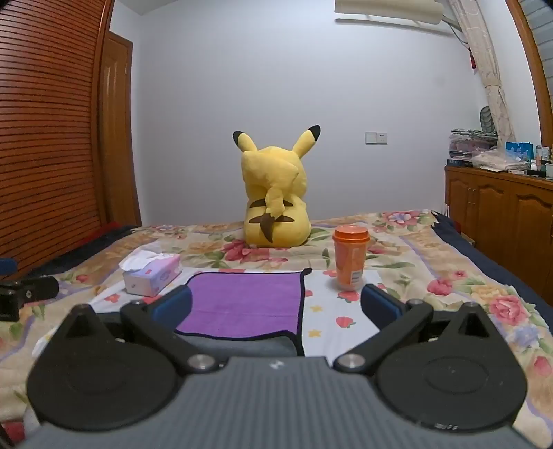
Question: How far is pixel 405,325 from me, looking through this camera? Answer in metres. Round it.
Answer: 0.07 metres

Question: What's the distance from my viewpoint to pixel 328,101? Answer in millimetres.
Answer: 1684 millimetres

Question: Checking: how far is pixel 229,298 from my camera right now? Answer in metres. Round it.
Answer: 0.54 metres

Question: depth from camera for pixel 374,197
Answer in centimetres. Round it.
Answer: 183 centimetres

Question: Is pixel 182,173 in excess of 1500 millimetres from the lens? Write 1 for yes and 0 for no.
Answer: 1

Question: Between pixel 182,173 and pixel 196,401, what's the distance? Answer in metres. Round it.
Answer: 2.09 metres

